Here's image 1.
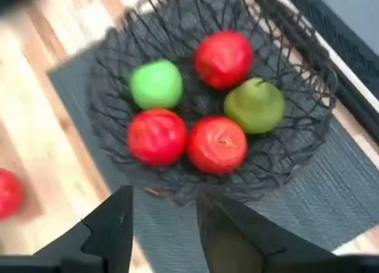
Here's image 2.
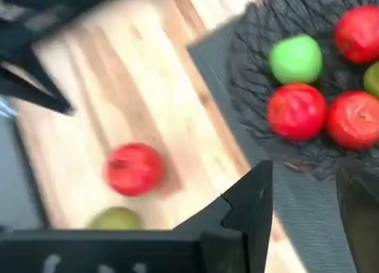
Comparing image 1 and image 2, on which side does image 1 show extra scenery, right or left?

Right

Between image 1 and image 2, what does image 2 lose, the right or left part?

Right

